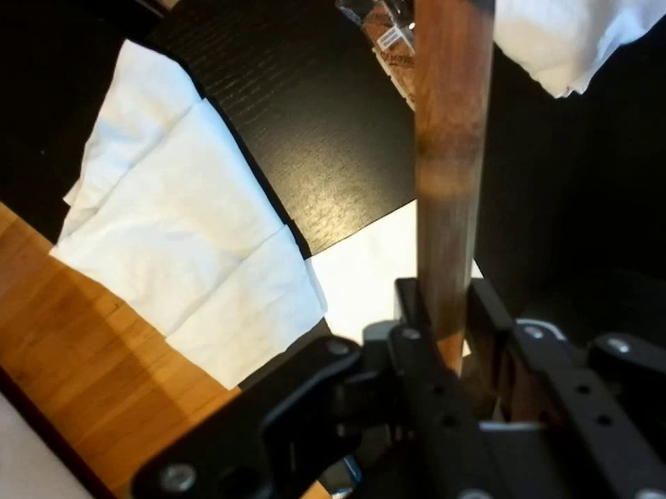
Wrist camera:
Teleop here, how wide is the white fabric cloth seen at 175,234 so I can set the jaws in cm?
29.0 cm
